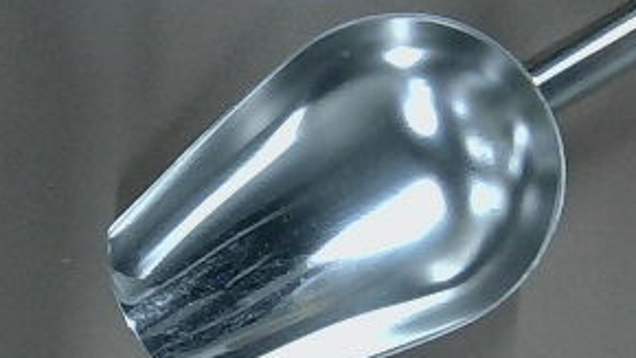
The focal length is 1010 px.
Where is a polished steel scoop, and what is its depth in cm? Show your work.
Pixel: (345, 218)
Edge pixels: (444, 17), (532, 270)
Span in the image = √((532 - 444)² + (270 - 17)²) = 268 px
Physical span ≈ 8.2 cm
Distance from the camera = focal length · physical span / span in the image = 1010 · 8.2 / 268 = 30.9 cm
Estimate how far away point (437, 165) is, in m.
0.319
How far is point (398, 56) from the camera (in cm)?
31.5
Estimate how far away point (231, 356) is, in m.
0.336
